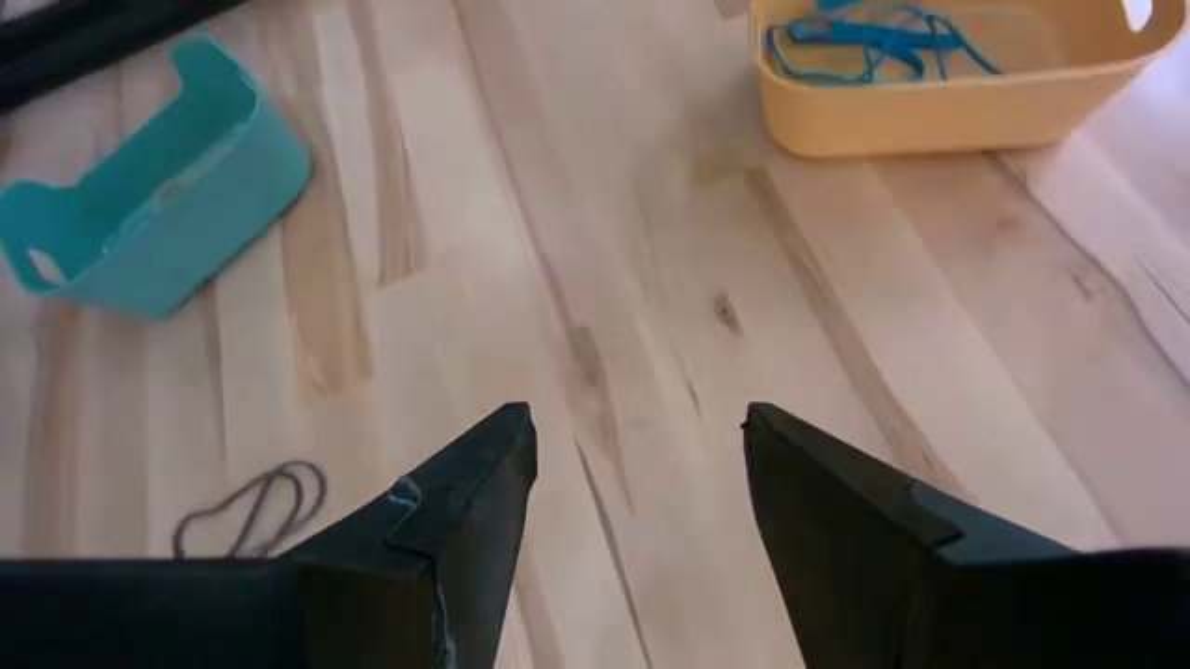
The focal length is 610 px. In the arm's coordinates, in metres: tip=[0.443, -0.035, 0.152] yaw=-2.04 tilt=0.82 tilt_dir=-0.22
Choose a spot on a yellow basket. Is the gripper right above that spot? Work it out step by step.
Yellow basket: pixel (1064, 45)
Where the gripper would land: (715, 529)
Offset right in the picture ≈ 0.177 m
Offset up in the picture ≈ 0.208 m
Picture right, in the arm's axes = (cos(yaw), sin(yaw)) = (cos(-2.04), sin(-2.04)) = (-0.452, -0.892)
Picture up, in the arm's axes = (-sin(yaw), cos(yaw)) = (0.892, -0.452)
Move = offset right × picture right + offset up × picture up = 0.177 × (-0.452, -0.892) + 0.208 × (0.892, -0.452) = (0.106, -0.252) m
Goal = tip + move = (0.443, -0.035) + (0.106, -0.252) = (0.549, -0.287) m
Distance to move = √(0.106² + (-0.252)²) = 0.273 m
Lined up (within 0.02 m)? 0.273 ≥ 0.02, so no
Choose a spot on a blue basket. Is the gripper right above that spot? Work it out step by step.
Blue basket: pixel (158, 183)
Where the gripper would land: (715, 529)
Offset right in the picture ≈ -0.327 m
Offset up in the picture ≈ 0.212 m
Picture right, in the arm's axes = (cos(yaw), sin(yaw)) = (cos(-2.04), sin(-2.04)) = (-0.452, -0.892)
Picture up, in the arm's axes = (-sin(yaw), cos(yaw)) = (0.892, -0.452)
Move = offset right × picture right + offset up × picture up = -0.327 × (-0.452, -0.892) + 0.212 × (0.892, -0.452) = (0.337, 0.196) m
Goal = tip + move = (0.443, -0.035) + (0.337, 0.196) = (0.780, 0.161) m
Distance to move = √(0.337² + 0.196²) = 0.390 m
Lined up (within 0.02 m)? 0.390 ≥ 0.02, so no
